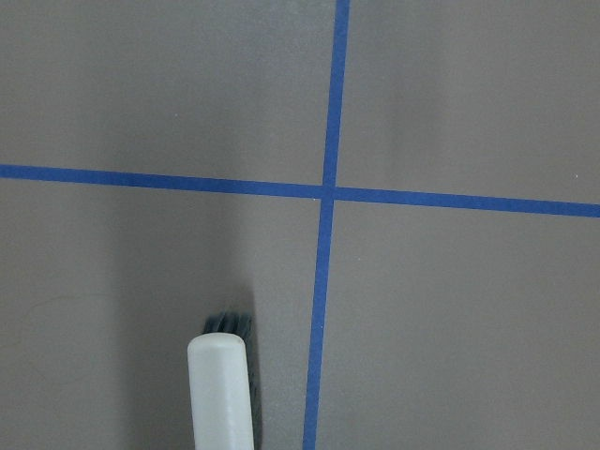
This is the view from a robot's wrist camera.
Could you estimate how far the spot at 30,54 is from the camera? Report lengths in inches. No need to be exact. 13
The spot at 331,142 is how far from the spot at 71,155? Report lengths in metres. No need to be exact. 0.19
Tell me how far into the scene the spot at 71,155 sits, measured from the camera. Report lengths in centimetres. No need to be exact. 32
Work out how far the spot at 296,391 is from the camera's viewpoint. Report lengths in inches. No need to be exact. 13
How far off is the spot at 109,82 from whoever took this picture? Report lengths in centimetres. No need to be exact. 32
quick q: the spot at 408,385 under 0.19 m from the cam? no
